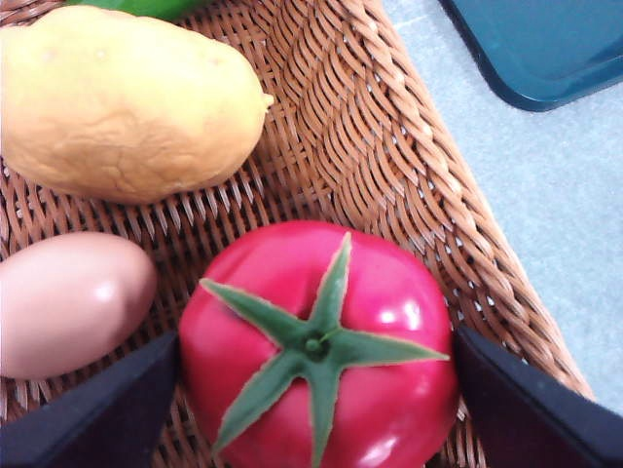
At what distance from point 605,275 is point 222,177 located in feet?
0.566

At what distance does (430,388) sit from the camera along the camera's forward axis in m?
0.107

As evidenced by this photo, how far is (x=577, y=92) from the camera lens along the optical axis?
0.216 metres

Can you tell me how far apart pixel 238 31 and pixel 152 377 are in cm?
16.5

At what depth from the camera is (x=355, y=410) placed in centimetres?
10.4

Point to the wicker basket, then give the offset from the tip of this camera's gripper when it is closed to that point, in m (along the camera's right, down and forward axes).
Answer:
(388, 146), offset (0.023, -0.060, 0.030)

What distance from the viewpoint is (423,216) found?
148mm

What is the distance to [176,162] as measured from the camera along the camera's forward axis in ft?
0.480

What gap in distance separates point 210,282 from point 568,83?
202 millimetres

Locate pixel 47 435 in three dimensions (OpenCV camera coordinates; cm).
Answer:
(-4.6, 3.4, 7.4)

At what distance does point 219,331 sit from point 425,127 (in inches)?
3.52

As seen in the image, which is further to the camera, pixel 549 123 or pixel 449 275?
pixel 549 123

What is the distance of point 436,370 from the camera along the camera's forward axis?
10.9 cm

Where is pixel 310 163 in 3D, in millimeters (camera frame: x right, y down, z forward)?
(-4, -31, 194)

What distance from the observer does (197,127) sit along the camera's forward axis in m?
0.144

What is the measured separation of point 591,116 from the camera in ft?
0.721

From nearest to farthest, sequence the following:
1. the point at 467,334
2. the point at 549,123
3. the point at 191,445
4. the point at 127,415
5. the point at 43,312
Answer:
the point at 127,415
the point at 467,334
the point at 43,312
the point at 191,445
the point at 549,123

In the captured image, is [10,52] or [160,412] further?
[10,52]

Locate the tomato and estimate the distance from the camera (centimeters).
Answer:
(321, 341), 10.8 centimeters
